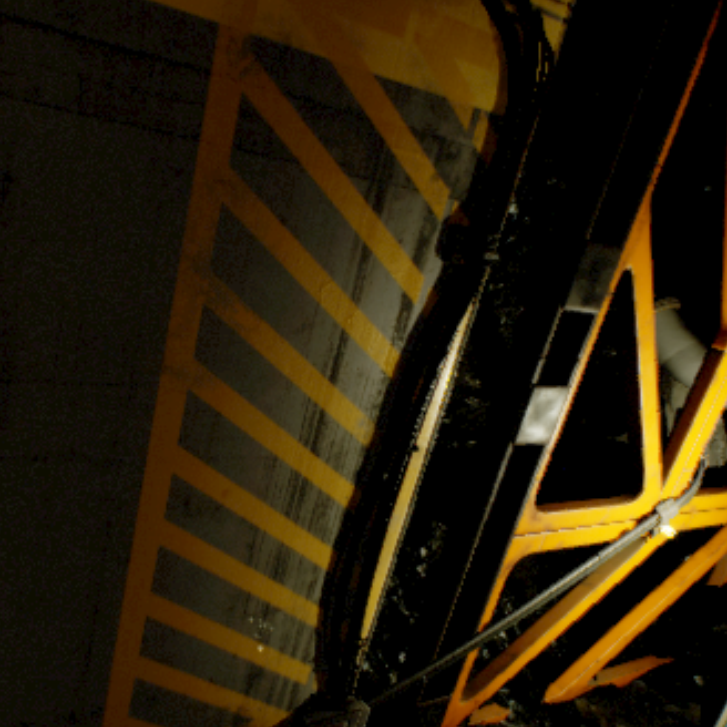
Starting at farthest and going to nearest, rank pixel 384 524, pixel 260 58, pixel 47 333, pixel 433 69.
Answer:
pixel 384 524
pixel 433 69
pixel 260 58
pixel 47 333

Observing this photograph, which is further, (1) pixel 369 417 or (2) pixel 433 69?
(1) pixel 369 417

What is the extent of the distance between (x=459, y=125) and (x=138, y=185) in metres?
1.92

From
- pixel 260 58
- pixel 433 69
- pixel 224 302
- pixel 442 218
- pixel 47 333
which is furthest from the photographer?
pixel 442 218

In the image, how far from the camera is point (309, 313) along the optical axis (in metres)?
4.01

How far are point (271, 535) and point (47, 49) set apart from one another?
292 centimetres

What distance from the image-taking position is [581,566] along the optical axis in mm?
6863

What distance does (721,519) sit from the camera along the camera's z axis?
335 inches

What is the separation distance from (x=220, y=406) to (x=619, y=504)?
4605 millimetres

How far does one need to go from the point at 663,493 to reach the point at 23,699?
617cm

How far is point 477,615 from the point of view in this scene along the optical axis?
20.3ft

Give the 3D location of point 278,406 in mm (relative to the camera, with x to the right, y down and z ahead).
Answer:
(-510, 261, 4092)

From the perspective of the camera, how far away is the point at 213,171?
11.1 feet

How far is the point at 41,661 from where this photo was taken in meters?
3.62

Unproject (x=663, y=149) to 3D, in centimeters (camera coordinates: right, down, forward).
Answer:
(198, -142, 549)

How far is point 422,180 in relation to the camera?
421 cm

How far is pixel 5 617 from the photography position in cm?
340

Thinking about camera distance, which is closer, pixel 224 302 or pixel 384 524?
pixel 224 302

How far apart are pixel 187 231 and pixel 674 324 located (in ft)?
23.6

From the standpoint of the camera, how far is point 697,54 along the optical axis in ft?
17.3

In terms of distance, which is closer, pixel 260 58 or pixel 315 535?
pixel 260 58

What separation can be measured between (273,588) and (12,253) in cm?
274

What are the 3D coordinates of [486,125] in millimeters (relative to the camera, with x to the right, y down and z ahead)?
(648, -1319, 4367)
